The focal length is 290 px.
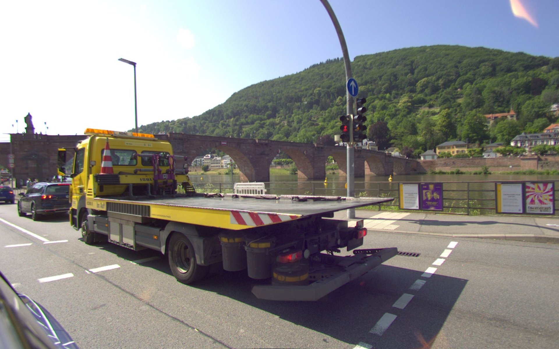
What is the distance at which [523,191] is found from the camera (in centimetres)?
834

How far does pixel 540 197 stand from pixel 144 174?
1067cm

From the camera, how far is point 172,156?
7.88m

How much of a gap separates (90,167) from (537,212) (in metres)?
11.8

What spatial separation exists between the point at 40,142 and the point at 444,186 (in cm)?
6640

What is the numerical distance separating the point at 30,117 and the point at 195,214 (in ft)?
244

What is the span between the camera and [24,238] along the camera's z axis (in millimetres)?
7656

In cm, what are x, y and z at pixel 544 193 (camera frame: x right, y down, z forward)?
(752, 54, 812)

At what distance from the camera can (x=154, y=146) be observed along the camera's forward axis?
7443 mm

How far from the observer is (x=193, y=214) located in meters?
7.78

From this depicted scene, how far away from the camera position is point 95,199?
5.95 meters

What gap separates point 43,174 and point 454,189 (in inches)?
2611

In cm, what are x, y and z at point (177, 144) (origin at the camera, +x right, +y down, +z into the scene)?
(-269, -77, 799)

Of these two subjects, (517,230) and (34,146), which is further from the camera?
(34,146)

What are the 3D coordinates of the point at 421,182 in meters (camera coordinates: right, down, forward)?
(4.90, 0.29, 9.75)

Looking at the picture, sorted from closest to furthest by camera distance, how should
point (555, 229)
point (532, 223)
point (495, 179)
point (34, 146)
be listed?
point (555, 229), point (532, 223), point (495, 179), point (34, 146)

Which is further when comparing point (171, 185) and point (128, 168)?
point (171, 185)

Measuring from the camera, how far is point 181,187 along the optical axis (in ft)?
24.1

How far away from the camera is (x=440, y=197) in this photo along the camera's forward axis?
9466 millimetres

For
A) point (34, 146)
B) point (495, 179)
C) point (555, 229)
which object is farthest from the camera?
point (34, 146)

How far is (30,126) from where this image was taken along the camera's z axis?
2431 inches

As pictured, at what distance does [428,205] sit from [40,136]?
218 ft

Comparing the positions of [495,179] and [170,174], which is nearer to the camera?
[170,174]
